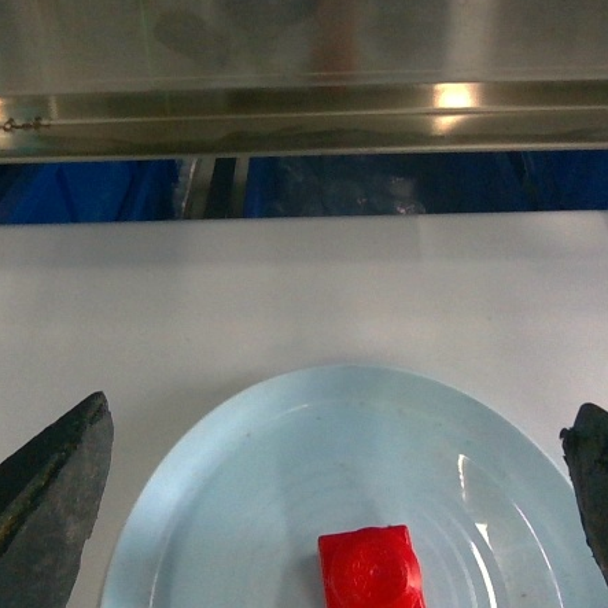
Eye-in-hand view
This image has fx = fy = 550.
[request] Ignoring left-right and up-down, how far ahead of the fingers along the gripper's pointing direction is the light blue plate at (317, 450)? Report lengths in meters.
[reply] Around 0.096 m to go.
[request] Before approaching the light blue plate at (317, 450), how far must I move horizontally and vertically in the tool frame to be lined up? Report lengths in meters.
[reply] Go 0.001 m to the right and 0.110 m down.
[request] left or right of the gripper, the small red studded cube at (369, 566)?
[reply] Right, no doubt.
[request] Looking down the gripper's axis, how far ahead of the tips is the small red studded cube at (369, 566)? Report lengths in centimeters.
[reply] About 2.6 cm, forward only.
